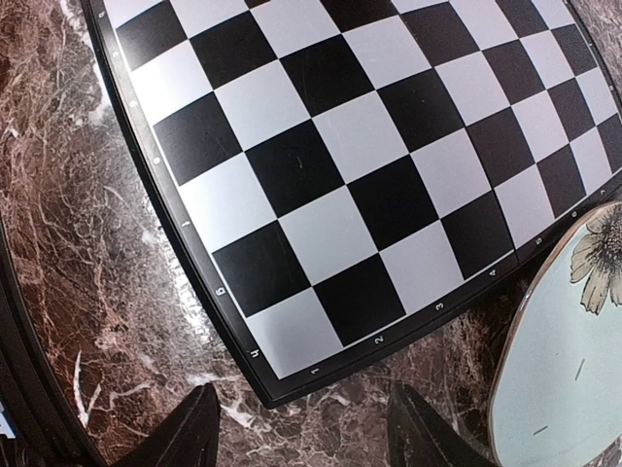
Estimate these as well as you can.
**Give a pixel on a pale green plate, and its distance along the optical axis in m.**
(573, 360), 0.153 m

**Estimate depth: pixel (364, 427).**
0.160 m

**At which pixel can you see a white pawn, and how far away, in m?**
White pawn not found

